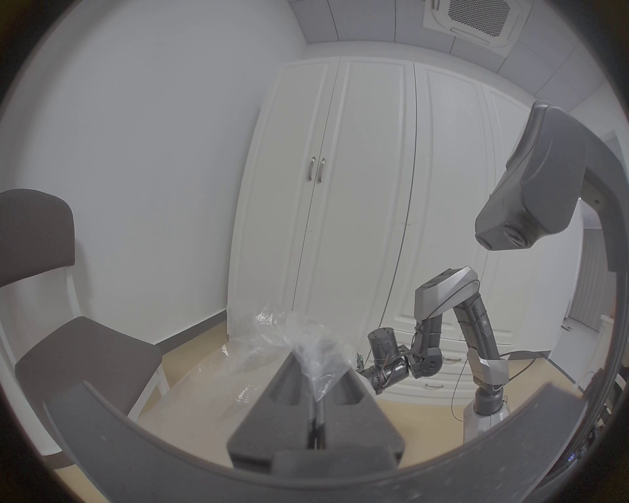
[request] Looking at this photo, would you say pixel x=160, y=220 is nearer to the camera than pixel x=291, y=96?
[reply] Yes.
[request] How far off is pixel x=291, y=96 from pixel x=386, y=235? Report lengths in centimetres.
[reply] 86.1 cm.
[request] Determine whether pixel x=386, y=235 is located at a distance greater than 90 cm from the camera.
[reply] No.
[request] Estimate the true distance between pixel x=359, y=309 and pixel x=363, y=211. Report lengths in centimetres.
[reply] 41.1 cm.
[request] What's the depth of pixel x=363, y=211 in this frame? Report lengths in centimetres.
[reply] 65.3 cm.
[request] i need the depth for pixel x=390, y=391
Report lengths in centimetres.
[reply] 65.6 cm.
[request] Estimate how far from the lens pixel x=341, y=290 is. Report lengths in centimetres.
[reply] 70.1 cm.
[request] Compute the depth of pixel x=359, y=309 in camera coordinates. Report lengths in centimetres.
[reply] 68.5 cm.
